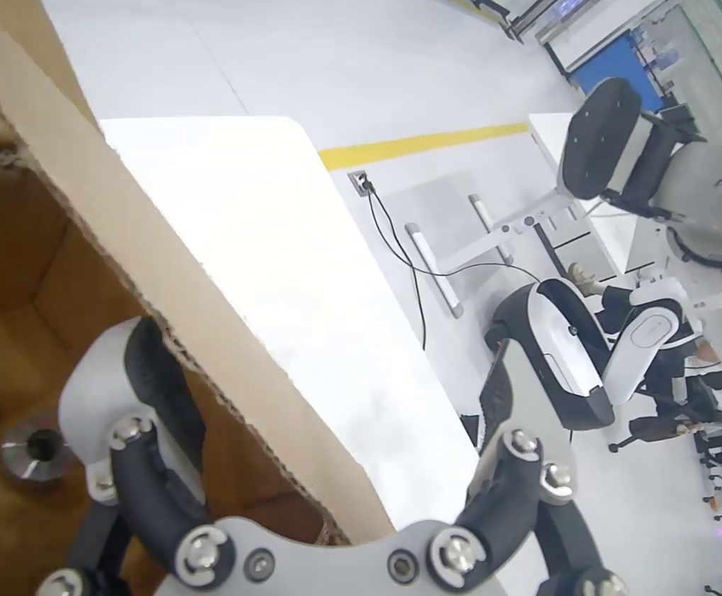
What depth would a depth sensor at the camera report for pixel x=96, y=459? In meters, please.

0.07

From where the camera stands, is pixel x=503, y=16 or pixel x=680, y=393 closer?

pixel x=680, y=393

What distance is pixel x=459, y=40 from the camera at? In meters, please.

3.04

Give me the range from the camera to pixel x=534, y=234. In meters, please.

2.56

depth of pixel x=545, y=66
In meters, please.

4.85

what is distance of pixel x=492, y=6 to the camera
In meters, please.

4.10

